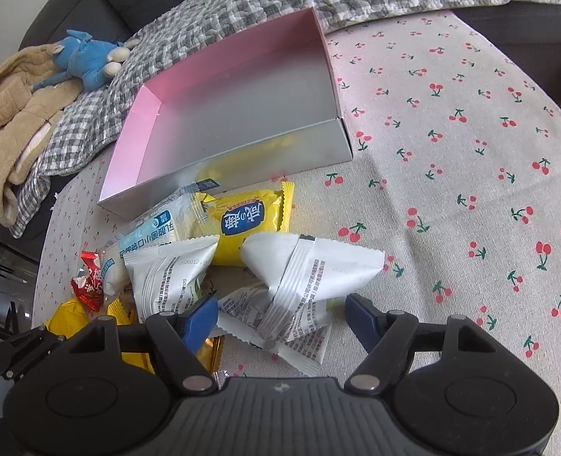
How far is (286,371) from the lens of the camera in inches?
6.22

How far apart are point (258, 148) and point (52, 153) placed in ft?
1.88

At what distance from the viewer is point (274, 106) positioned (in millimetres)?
261

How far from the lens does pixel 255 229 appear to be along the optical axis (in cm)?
18.2

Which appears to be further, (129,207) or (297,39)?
(297,39)

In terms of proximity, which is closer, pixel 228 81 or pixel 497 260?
pixel 497 260

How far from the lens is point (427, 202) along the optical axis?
165 mm

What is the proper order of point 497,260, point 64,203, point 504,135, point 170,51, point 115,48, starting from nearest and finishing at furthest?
point 497,260, point 504,135, point 170,51, point 64,203, point 115,48

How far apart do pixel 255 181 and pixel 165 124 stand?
0.20 m

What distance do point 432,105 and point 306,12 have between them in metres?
0.18

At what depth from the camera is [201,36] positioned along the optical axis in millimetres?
327

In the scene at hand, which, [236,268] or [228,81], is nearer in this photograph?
[236,268]

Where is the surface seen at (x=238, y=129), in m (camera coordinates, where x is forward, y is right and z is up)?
(0.268, -0.041, 0.098)

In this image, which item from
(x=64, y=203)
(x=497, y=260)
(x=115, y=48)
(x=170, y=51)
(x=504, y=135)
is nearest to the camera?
(x=497, y=260)

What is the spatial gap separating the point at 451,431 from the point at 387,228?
0.475ft

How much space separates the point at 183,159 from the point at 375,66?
0.722 ft

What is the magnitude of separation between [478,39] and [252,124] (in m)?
0.27

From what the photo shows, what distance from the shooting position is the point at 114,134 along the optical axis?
392mm

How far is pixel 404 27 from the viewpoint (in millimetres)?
248

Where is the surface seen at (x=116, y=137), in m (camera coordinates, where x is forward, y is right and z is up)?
(0.390, -0.267, 0.149)

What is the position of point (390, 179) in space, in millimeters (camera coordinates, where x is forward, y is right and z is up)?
(182, 75, 33)

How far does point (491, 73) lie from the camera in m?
0.18

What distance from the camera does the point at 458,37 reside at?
0.21 metres
